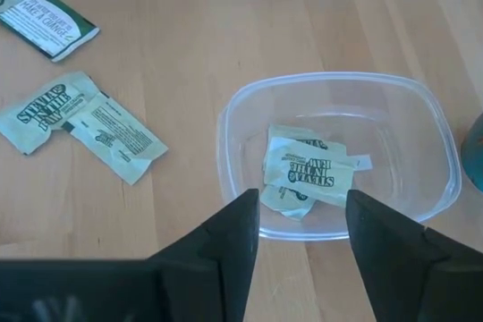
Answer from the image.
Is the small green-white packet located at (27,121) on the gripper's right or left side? Left.
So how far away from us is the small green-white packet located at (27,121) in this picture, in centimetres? 18.3 centimetres.
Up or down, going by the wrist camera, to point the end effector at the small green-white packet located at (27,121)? Up.
